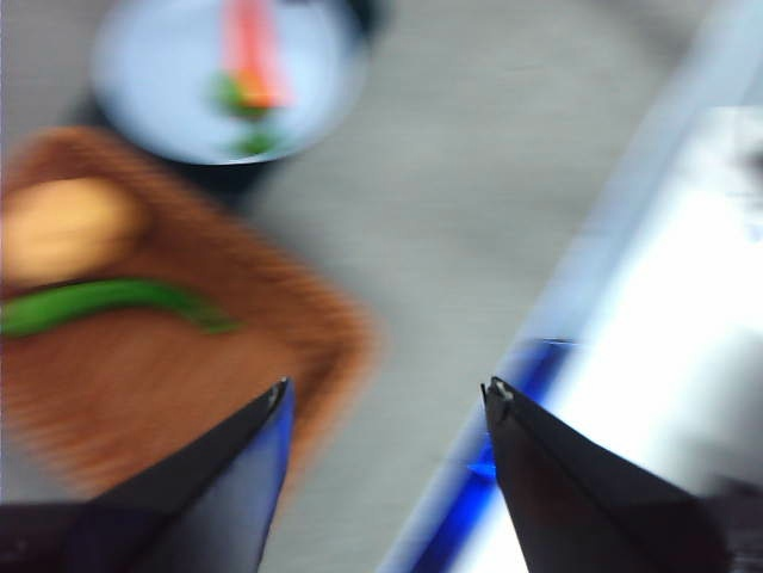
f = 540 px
Suppose a robot must pull the plate at pixel (156, 97), not push it, so it ends up further off-centre in the image. Which side of the plate at pixel (156, 97) should the gripper hold, right or left?
Answer:
left
Taking min over x of the image's centre point and the basket at pixel (180, 395), which would be picked, the object or the centre?
Answer:
the object
In the camera's view, which direction should the gripper travel to reach the carrot at pixel (252, 54), right or left?
Answer:
left
